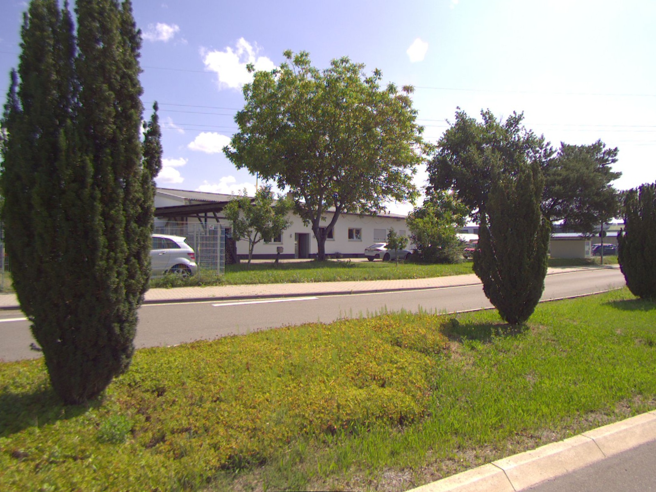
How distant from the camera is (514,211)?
23.7 feet

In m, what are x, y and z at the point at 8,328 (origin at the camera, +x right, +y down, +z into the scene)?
(-5.31, 1.31, 6.59)

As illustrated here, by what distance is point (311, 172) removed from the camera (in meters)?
25.4

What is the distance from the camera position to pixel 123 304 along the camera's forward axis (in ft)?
10.6

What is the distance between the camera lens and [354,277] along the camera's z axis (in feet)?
51.7

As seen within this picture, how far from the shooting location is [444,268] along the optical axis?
19441 mm

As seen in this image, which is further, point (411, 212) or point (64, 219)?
point (411, 212)

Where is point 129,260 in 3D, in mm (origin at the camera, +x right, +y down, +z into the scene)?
(-1626, 113, 3275)

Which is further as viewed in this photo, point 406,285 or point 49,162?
point 406,285

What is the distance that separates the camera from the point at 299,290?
1185cm

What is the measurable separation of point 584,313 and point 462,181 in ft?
86.8

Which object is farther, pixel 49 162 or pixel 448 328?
pixel 448 328

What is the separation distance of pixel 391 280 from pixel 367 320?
8.98m

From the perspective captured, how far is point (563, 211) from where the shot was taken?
110ft

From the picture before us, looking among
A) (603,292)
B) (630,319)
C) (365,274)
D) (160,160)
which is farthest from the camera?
(365,274)

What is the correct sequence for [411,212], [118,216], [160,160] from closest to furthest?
[118,216] → [160,160] → [411,212]

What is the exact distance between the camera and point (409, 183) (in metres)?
21.7

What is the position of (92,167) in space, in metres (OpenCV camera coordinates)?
(-1.83, -0.59, 3.11)

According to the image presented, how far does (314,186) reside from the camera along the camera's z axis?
27.7 metres

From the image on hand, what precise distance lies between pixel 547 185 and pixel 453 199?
34.0 feet

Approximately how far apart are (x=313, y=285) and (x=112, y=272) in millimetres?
9994

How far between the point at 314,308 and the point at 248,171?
18.9 metres

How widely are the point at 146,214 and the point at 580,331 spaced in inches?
278
